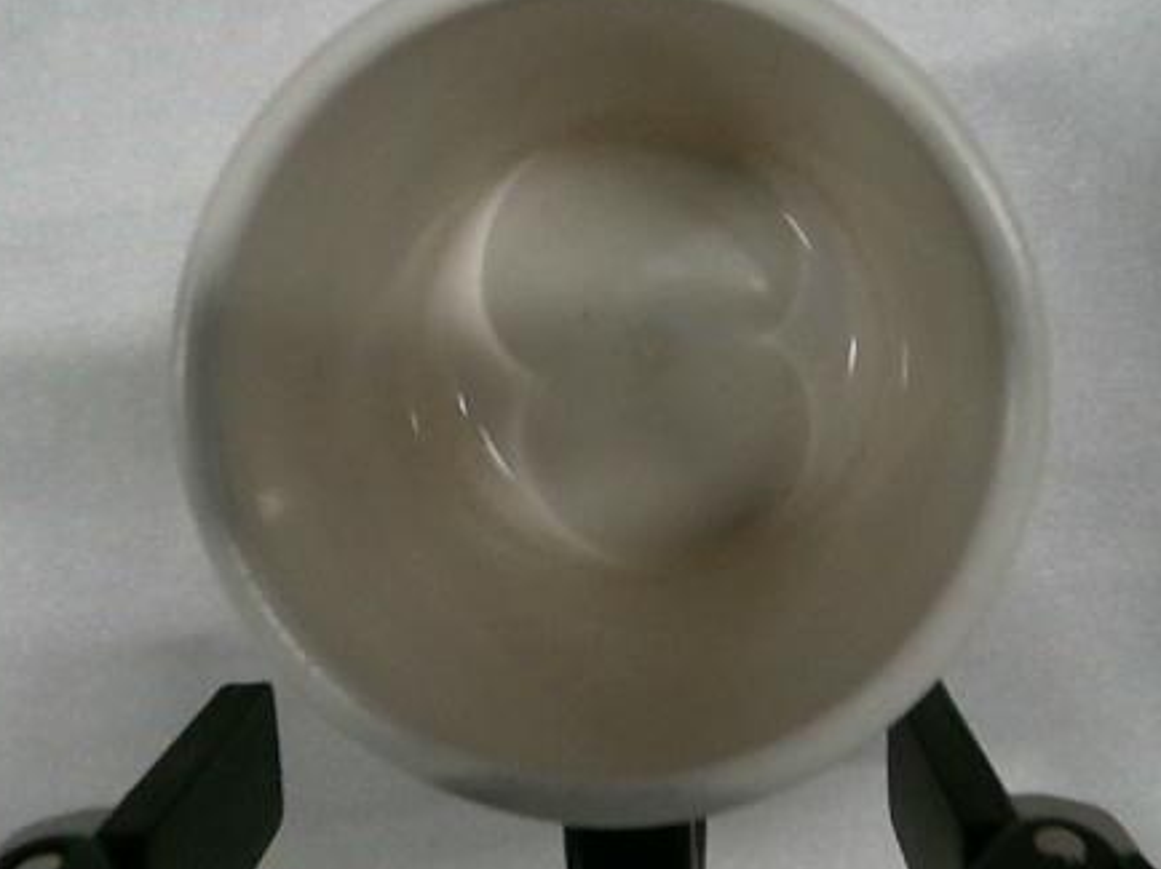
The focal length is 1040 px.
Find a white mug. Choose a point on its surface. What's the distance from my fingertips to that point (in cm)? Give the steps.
Where the fingertips would meet: pixel (585, 693), depth ≈ 16.4 cm
White mug: pixel (613, 332), depth ≈ 19.6 cm
Forward = object depth - fingertip depth = 19.6 - 16.4 = 3.2 cm
Right of the fingertips ≈ 0.3 cm
Down from the fingertips ≈ -5.7 cm
Total distance = √(forward² + right² + down²) = √(3.2² + 0.3² + (-5.7)²) = 6.5 cm
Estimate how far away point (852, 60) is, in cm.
13.1
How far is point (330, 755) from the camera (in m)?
0.199
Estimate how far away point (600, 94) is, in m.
0.174
